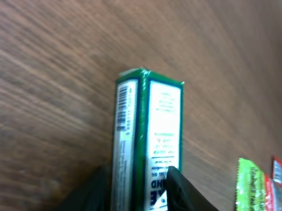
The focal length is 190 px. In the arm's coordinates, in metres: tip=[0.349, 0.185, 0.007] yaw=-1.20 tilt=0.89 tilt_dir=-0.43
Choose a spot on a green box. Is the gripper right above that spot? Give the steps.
Green box: pixel (155, 134)
Where the gripper would land: (135, 174)
Offset right in the image: about 0.005 m
Offset up in the image: about 0.021 m
Image right, in the arm's axes = (cos(yaw), sin(yaw)) = (cos(-1.20), sin(-1.20)) = (0.362, -0.932)
Image up, in the arm's axes = (-sin(yaw), cos(yaw)) = (0.932, 0.362)
Move = offset right * image right + offset up * image up = 0.005 * (0.362, -0.932) + 0.021 * (0.932, 0.362) = (0.021, 0.003) m
New position = tip + move = (0.349, 0.185) + (0.021, 0.003) = (0.370, 0.188) m
Distance to move = sqrt(0.021^2 + 0.003^2) = 0.021 m
Lined up (within 0.02 m)? 0.021 >= 0.02, so no
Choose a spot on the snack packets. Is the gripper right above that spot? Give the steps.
Snack packets: pixel (252, 181)
Where the gripper would land: (135, 174)
Offset right in the image: about 0.177 m
Offset up in the image: about -0.032 m
Image right, in the arm's axes = (cos(yaw), sin(yaw)) = (cos(-1.20), sin(-1.20)) = (0.362, -0.932)
Image up, in the arm's axes = (-sin(yaw), cos(yaw)) = (0.932, 0.362)
Move = offset right * image right + offset up * image up = 0.177 * (0.362, -0.932) + (-0.032) * (0.932, 0.362) = (0.034, -0.177) m
New position = tip + move = (0.349, 0.185) + (0.034, -0.177) = (0.383, 0.008) m
Distance to move = sqrt(0.034^2 + (-0.177)^2) = 0.180 m
Lined up (within 0.02 m)? 0.180 >= 0.02, so no
